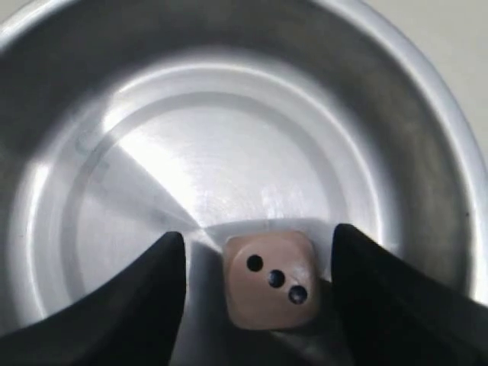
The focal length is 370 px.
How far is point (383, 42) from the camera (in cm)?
11.7
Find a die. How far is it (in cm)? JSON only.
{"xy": [270, 268], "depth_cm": 11.8}
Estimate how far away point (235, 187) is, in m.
0.154
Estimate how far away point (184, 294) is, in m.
0.114
